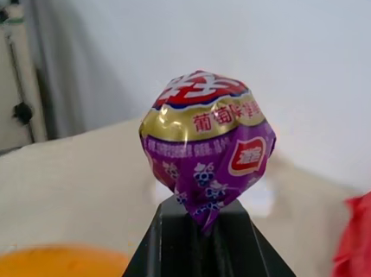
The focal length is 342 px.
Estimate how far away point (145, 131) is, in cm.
7.7
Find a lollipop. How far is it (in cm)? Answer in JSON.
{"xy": [206, 142], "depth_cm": 7.0}
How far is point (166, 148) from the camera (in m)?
0.073
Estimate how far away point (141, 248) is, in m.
0.073
